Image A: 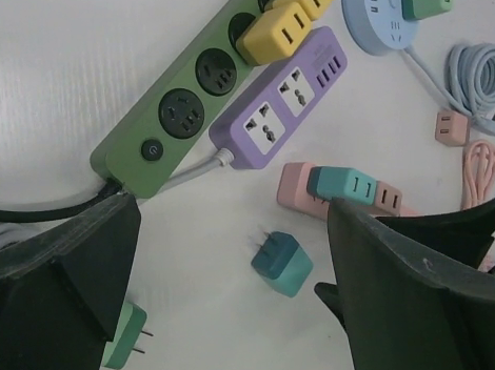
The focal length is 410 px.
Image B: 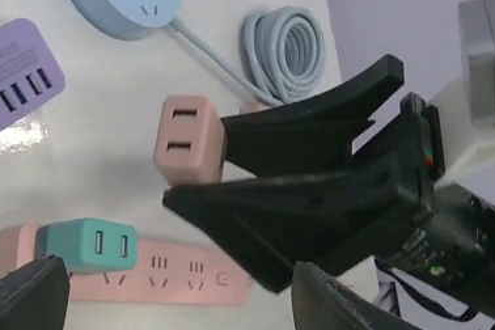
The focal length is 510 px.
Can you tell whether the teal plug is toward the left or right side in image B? left
